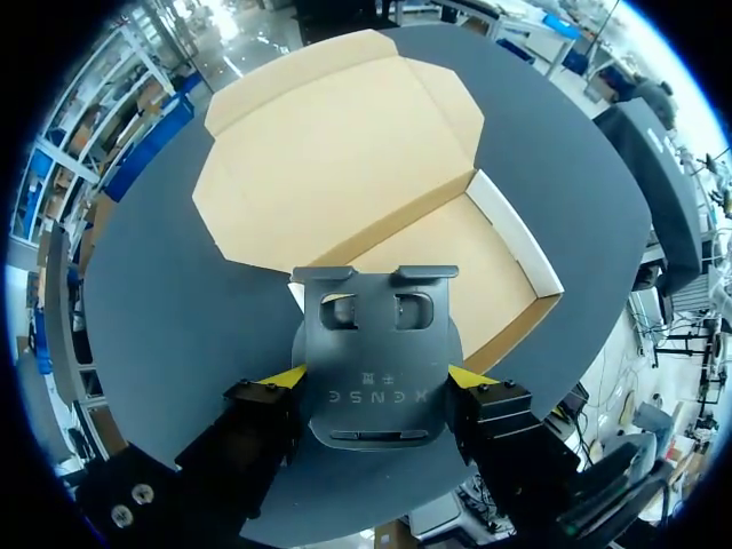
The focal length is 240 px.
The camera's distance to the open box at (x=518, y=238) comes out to 0.20 m.
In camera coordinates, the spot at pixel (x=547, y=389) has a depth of 0.20 m.
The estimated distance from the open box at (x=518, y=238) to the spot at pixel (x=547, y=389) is 0.17 m.
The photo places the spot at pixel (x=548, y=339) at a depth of 0.21 m.
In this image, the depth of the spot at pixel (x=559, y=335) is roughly 0.21 m.
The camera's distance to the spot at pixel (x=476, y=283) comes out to 0.22 m.
